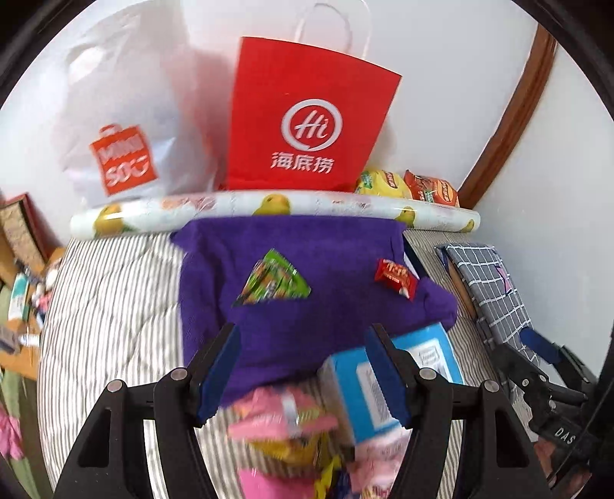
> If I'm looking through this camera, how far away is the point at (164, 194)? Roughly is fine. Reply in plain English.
The z-distance from the camera to the point at (164, 194) is 28 cm.
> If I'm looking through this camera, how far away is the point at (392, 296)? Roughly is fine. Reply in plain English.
The z-distance from the camera to the point at (392, 296) is 32 cm.
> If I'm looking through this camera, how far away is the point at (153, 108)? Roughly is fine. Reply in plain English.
The z-distance from the camera to the point at (153, 108) is 18 cm.
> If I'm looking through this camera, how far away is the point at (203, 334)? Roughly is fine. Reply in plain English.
The z-distance from the camera to the point at (203, 334) is 21 cm.
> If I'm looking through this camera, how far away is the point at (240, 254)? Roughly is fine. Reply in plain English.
The z-distance from the camera to the point at (240, 254) is 31 cm.
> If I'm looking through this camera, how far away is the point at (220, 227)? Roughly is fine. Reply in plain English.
The z-distance from the camera to the point at (220, 227) is 30 cm.
